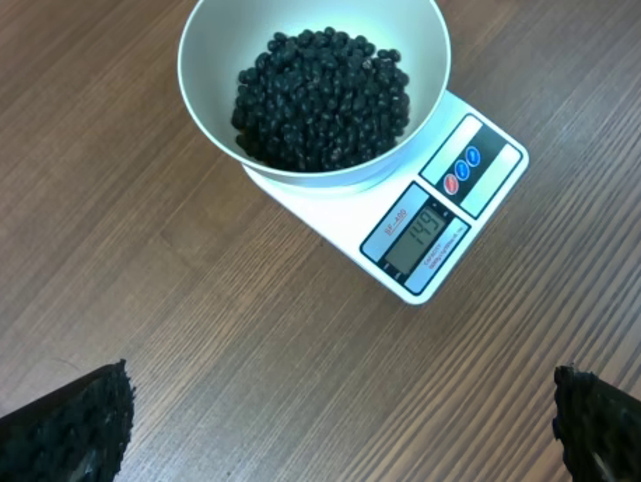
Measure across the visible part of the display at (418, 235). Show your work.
Real size ≈ 4.9 cm
Opposite edges: (396, 266), (435, 214)
Size in the image = √((435 − 396)² + (266 − 214)²) = 65 px
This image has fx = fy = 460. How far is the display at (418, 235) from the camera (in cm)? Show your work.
Depth = focal length × real size / size in the image = 460 × 4.9 / 65 = 34.7 cm
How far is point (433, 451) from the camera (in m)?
0.313
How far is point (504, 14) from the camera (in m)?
0.405
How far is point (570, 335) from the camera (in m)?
0.332
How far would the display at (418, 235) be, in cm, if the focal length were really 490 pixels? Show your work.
Depth = focal length × real size / size in the image = 490 × 4.9 / 65 = 36.9 cm
